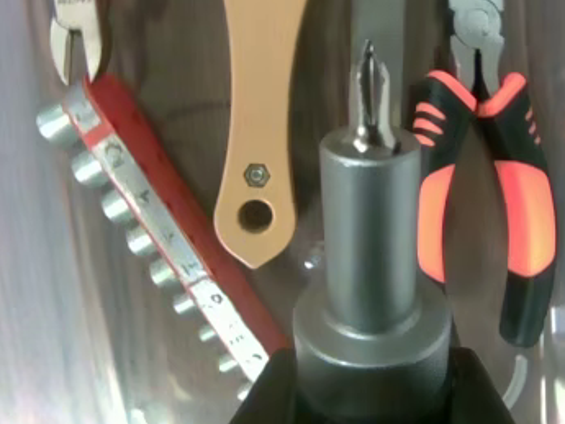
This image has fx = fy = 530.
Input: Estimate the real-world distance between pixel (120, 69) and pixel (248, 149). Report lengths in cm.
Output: Approximately 5.5 cm
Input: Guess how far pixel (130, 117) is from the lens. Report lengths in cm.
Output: Approximately 18.0 cm
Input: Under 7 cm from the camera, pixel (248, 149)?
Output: No
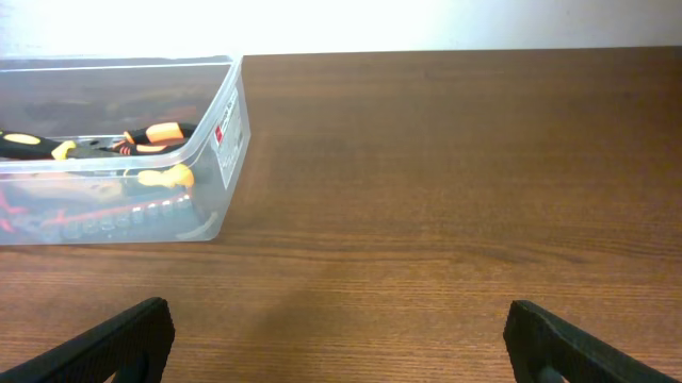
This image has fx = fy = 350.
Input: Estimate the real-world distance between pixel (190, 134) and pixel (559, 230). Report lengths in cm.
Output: Approximately 38.5 cm
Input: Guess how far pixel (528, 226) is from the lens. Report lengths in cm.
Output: Approximately 29.6 cm
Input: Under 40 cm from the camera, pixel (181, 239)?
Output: Yes
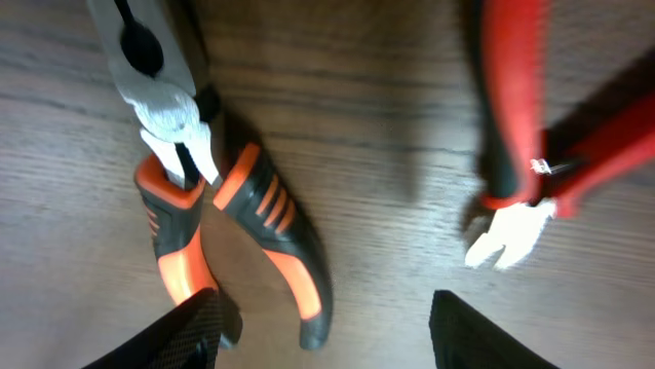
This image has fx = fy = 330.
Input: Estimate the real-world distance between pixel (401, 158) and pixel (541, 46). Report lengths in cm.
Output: Approximately 4.2 cm
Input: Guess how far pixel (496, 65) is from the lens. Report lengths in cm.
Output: Approximately 6.9 cm
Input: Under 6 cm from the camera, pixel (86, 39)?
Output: No
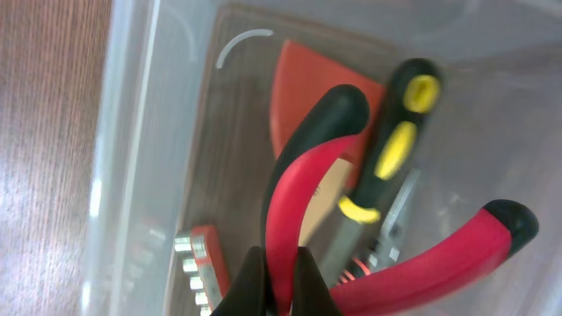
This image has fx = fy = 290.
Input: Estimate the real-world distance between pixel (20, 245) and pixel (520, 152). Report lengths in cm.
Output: Approximately 36.6 cm
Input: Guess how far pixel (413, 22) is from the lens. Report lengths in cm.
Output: Approximately 18.9 cm
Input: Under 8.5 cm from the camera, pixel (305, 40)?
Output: No
